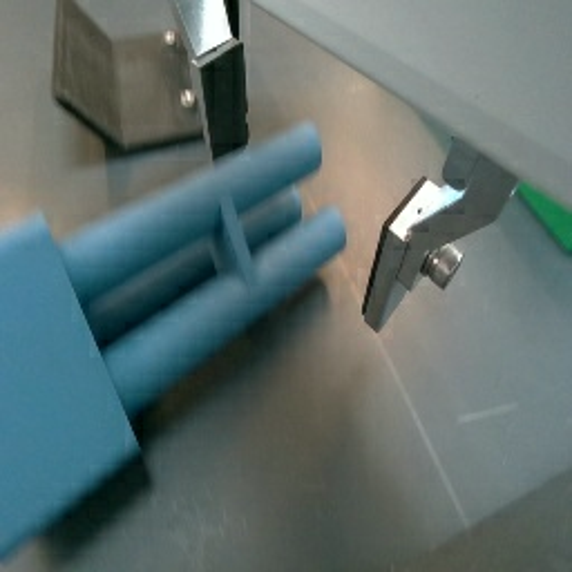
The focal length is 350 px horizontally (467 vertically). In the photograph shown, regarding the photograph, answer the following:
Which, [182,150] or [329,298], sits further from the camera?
[182,150]

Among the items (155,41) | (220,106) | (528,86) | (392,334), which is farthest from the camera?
(155,41)

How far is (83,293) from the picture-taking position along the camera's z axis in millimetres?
111

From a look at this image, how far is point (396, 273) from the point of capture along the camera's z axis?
0.385 feet

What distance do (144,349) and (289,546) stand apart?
72 mm

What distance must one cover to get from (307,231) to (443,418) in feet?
0.275

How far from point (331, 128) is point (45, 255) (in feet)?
0.652

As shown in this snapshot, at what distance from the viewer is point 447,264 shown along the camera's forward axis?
11.1 centimetres

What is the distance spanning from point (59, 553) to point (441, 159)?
0.258 metres

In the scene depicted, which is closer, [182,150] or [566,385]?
[566,385]

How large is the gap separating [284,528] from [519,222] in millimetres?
192

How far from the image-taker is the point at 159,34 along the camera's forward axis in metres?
0.294

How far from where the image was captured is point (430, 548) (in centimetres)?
12.2

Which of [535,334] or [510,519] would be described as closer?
[510,519]

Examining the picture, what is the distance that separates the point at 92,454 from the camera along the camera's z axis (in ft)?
0.342

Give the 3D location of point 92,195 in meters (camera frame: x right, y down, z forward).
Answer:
(-0.109, -0.040, 0.203)

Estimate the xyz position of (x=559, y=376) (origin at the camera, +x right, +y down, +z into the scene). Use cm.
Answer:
(12.9, 3.1, 15.9)

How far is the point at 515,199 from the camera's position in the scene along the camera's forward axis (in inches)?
8.67

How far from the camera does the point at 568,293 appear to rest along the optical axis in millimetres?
184

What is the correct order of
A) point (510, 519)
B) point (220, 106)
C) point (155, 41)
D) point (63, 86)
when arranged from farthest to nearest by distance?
point (155, 41)
point (63, 86)
point (220, 106)
point (510, 519)

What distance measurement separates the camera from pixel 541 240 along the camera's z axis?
0.203 metres

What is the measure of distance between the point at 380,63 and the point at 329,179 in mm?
153

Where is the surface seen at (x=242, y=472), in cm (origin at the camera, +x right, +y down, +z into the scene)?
(-1.4, 5.3, 13.2)
